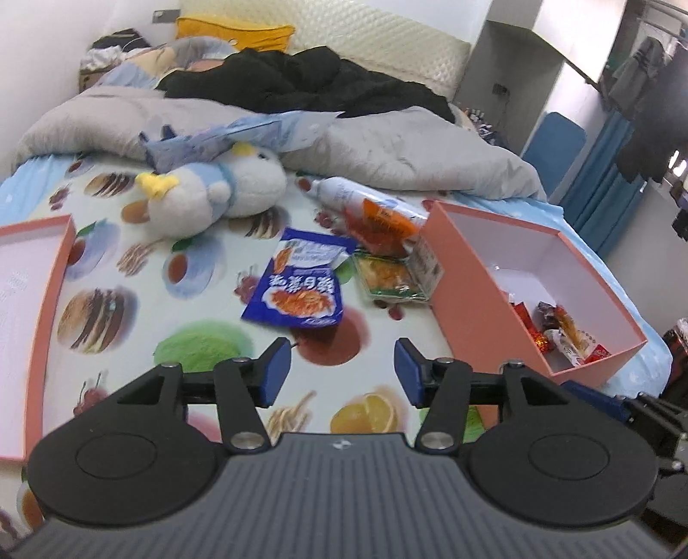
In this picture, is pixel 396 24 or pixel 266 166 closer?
pixel 266 166

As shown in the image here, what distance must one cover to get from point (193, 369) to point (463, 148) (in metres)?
0.860

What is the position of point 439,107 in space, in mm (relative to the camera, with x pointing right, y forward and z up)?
(475, 1403, 803)

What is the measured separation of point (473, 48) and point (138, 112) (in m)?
2.117

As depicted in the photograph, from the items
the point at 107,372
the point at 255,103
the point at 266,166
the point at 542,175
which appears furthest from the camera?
the point at 542,175

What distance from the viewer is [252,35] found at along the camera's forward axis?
4.387ft

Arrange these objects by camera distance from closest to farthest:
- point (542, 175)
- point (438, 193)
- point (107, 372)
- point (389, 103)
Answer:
point (107, 372) < point (438, 193) < point (389, 103) < point (542, 175)

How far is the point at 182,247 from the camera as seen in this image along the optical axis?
41.2cm

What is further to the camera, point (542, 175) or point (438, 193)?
point (542, 175)

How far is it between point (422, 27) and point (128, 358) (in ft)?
7.167

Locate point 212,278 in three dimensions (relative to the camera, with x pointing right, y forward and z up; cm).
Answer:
(-16.9, 39.1, -1.1)

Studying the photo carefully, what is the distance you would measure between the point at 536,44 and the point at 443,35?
0.635m

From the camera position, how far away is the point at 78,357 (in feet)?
0.800

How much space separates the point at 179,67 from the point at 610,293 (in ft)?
5.241

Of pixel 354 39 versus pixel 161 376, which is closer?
pixel 161 376

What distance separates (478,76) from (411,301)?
2149mm

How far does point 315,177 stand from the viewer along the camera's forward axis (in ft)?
2.176

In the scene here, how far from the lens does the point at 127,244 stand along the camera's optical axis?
38.3 cm

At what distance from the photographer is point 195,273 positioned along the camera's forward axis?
1.274ft

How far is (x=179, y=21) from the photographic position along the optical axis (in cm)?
119.4

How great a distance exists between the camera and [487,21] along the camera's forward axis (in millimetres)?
1526

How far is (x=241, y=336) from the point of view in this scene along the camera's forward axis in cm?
34.1

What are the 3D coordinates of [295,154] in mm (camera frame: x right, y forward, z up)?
(-97, 621, 235)
